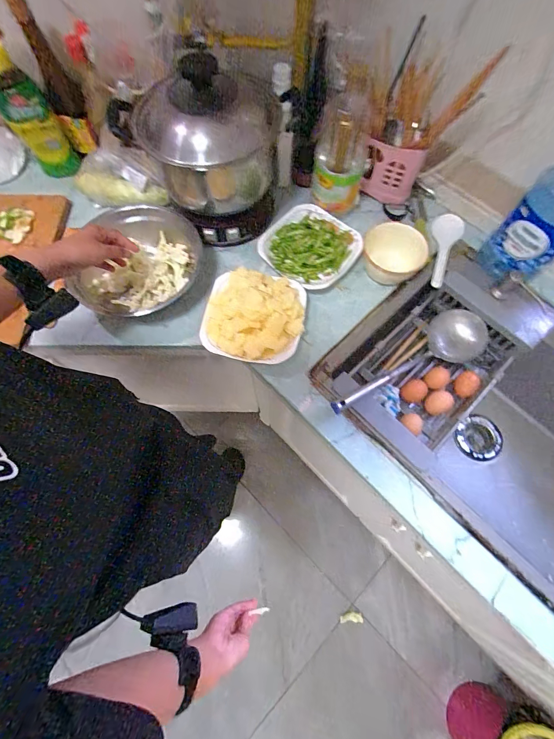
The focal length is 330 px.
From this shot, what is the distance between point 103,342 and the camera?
24.96 inches

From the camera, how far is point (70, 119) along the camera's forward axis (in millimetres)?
693

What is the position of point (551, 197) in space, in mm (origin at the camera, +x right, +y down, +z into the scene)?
(465, -292, 555)

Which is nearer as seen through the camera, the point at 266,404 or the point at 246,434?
the point at 266,404

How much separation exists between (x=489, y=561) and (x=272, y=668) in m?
0.970

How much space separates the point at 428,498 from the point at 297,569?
858mm

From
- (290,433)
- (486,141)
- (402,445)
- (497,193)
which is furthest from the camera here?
(290,433)

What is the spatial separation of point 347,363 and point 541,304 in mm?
413

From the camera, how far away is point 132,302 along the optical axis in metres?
0.645

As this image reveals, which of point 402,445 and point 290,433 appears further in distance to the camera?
point 290,433

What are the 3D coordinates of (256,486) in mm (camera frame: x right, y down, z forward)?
(-82, 458, 1279)

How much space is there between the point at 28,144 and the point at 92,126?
0.148m

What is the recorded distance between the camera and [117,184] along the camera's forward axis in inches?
27.08

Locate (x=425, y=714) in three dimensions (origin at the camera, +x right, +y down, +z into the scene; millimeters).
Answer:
(471, 1092, 1036)

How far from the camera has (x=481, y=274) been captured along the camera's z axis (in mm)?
683

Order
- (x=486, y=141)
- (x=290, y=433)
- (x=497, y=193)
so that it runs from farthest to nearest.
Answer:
1. (x=290, y=433)
2. (x=497, y=193)
3. (x=486, y=141)

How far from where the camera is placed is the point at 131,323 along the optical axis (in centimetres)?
63.2

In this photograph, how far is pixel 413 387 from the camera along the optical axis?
647mm

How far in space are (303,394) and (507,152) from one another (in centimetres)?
62.7

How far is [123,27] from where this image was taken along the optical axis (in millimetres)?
565

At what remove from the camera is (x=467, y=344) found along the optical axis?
2.211ft

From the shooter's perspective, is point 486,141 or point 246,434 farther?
point 246,434

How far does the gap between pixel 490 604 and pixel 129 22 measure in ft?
3.574
